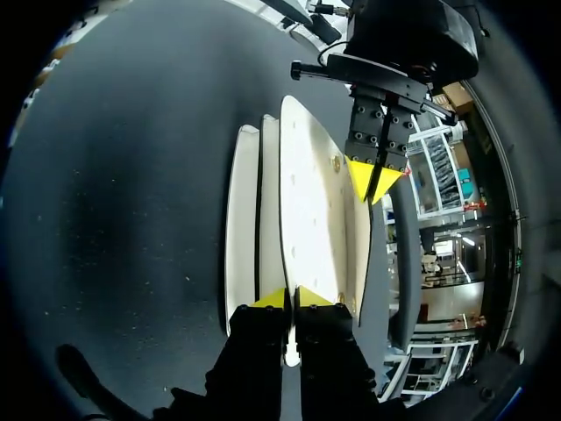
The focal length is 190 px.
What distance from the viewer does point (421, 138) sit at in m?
2.124

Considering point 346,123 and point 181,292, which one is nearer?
point 181,292

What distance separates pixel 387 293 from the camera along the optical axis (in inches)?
17.34

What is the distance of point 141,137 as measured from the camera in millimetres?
98

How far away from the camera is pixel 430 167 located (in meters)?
2.044

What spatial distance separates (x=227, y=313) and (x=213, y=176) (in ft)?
0.370

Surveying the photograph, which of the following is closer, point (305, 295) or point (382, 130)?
point (305, 295)

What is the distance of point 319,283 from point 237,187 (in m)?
0.103

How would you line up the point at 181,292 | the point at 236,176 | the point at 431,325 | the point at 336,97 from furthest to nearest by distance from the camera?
the point at 431,325
the point at 336,97
the point at 236,176
the point at 181,292

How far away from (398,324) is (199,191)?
1.191 meters

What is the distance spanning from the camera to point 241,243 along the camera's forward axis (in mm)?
144

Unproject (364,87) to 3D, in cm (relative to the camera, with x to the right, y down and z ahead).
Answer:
(6.1, -10.8, 11.7)

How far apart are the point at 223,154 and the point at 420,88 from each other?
0.192m

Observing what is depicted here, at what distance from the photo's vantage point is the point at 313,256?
132 millimetres

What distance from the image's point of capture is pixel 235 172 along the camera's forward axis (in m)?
0.153

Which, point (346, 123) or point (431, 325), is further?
point (431, 325)

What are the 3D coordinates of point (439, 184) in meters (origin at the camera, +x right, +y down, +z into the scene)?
(2.081, -0.463, 1.947)

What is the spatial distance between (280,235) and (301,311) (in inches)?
1.75

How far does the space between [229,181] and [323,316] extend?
130mm

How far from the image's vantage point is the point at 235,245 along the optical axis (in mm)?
142

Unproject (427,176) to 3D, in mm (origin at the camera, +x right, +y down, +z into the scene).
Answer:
(2128, -639, 2267)

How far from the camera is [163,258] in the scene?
0.344ft

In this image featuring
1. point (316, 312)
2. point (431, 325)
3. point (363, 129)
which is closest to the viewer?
point (316, 312)
